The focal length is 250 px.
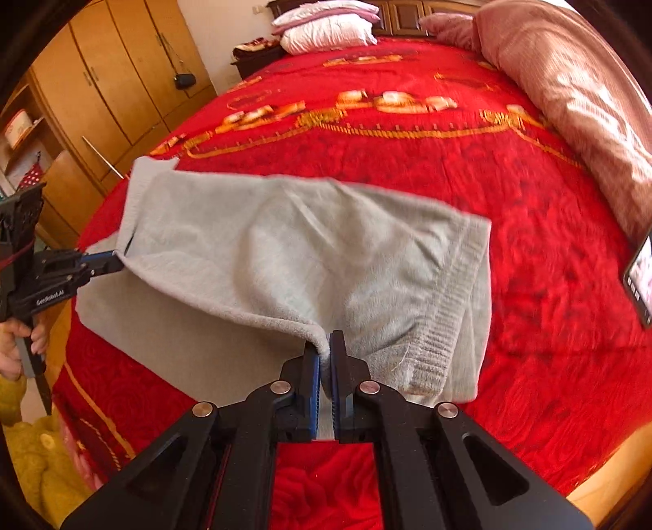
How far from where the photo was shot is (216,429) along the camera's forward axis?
0.198ft

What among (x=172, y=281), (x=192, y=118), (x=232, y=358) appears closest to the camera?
(x=232, y=358)

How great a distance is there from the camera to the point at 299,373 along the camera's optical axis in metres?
0.090

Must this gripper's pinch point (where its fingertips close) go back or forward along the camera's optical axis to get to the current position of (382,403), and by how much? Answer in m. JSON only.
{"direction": "back", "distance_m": 0.059}

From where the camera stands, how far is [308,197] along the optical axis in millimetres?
198

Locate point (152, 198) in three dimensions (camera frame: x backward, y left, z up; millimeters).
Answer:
(-258, 225, 98)

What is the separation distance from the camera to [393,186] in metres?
0.219

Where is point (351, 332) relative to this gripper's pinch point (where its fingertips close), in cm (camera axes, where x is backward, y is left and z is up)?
(-1.4, -1.4, 0.2)

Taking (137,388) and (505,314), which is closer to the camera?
(505,314)

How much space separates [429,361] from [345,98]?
44.7cm

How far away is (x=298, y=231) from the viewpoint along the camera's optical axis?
0.189 meters

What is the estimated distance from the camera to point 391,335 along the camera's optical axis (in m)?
0.136

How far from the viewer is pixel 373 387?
0.256ft

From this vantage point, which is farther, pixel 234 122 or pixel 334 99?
pixel 234 122

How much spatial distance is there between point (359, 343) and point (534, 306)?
13.4cm

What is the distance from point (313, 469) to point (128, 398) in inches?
7.53

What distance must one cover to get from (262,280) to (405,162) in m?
0.189

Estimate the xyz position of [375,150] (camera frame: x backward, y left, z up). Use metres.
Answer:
(-0.257, -0.057, 0.140)

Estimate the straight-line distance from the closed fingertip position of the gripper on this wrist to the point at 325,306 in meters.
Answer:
0.033

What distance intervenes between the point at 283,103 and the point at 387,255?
459 millimetres

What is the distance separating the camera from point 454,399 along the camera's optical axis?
124 millimetres

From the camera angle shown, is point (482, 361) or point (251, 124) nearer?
point (482, 361)

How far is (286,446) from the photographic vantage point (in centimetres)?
14.0

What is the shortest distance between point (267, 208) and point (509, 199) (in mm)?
225

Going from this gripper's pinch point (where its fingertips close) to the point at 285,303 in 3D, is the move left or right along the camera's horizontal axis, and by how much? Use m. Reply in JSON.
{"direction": "left", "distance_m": 0.027}

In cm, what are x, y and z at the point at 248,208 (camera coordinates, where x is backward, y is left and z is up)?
(-21.7, 7.1, 5.9)

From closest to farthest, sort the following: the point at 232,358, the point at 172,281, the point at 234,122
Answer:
1. the point at 232,358
2. the point at 172,281
3. the point at 234,122
